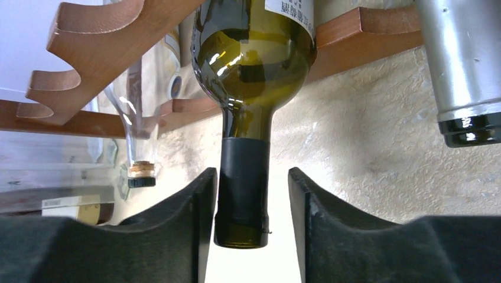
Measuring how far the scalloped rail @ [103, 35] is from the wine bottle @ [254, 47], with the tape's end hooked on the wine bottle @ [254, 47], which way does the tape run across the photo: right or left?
left
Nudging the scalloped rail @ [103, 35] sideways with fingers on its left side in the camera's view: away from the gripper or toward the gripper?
toward the gripper
